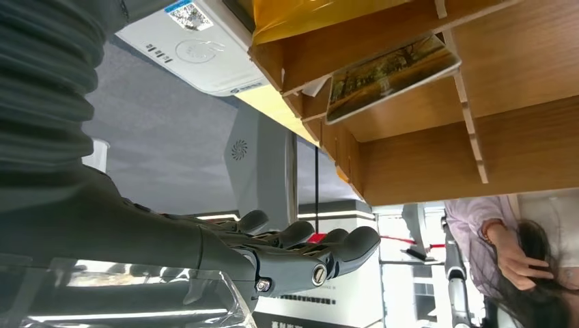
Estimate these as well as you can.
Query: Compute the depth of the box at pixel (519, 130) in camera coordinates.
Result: 21.3 cm.
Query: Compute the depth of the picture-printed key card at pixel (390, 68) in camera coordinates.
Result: 13.7 cm.
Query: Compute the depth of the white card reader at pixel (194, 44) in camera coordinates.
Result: 22.5 cm.
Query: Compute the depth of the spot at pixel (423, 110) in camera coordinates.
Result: 23.6 cm.
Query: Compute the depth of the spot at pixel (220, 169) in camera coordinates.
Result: 340.1 cm.
